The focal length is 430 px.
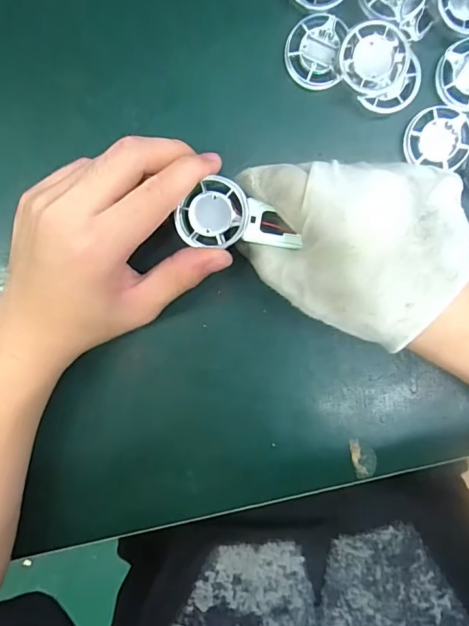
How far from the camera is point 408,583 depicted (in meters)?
0.31

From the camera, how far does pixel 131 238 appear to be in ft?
0.69

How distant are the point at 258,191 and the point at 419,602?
0.30 m

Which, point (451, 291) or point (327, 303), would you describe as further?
point (327, 303)

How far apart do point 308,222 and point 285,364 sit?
116 mm

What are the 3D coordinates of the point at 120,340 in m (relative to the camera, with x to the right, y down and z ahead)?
(-0.077, 0.018, 0.293)

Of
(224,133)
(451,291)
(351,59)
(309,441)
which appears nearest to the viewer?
(451,291)

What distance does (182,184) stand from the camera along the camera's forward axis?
0.710 feet

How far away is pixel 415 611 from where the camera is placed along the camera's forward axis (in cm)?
29.4

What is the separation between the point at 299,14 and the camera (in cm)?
24.8

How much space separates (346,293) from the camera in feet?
0.69

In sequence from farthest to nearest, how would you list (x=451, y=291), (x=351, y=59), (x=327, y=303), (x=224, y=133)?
(x=224, y=133) > (x=351, y=59) > (x=327, y=303) > (x=451, y=291)

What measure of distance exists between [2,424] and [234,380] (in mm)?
142

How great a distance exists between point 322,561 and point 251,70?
0.35 metres

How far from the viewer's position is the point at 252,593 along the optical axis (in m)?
0.31

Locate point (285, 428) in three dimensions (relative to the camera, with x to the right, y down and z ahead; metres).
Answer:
(0.035, 0.080, 0.298)

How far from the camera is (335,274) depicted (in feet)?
0.68

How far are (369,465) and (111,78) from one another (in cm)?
30.3

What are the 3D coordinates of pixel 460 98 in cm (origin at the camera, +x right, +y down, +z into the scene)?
(13.3, -12.6, 25.4)

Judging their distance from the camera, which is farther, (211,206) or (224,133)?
(224,133)

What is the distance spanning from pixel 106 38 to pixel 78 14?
0.02 m

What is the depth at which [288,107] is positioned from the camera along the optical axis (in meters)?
0.27
